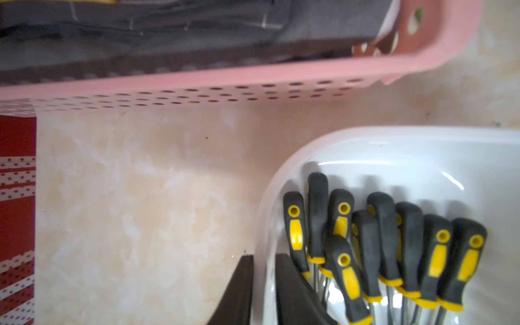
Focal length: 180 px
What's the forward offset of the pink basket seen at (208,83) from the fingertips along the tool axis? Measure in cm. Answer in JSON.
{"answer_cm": 2}
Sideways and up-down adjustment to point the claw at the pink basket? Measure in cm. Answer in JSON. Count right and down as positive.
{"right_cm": -2, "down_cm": -8}
